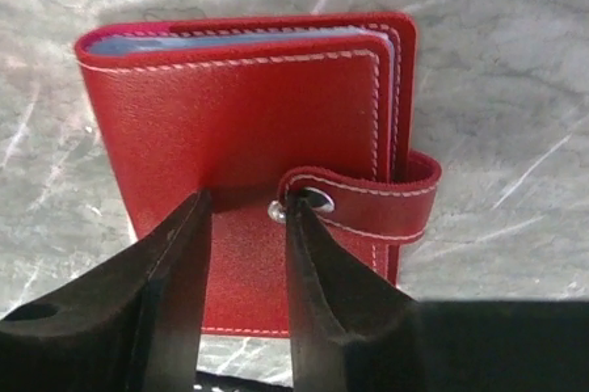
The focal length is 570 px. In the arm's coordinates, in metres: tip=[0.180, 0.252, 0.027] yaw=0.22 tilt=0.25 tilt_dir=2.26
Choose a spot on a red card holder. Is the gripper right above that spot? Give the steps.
Red card holder: pixel (266, 118)
Going straight down, the gripper lands at: (247, 195)
Gap right in the picture ≈ 0.005 m
Gap up in the picture ≈ 0.024 m
Picture right, in the arm's axes = (cos(yaw), sin(yaw)) = (cos(0.22), sin(0.22)) = (0.976, 0.218)
Picture up, in the arm's axes = (-sin(yaw), cos(yaw)) = (-0.218, 0.976)
Move = gap right × picture right + gap up × picture up = 0.005 × (0.976, 0.218) + 0.024 × (-0.218, 0.976) = (0.000, 0.025) m
Target = tip + move = (0.180, 0.252) + (0.000, 0.025) = (0.180, 0.277) m
Distance to move = √(0.000² + 0.025²) = 0.025 m
Lined up (within 0.02 m)? 0.025 ≥ 0.02, so no
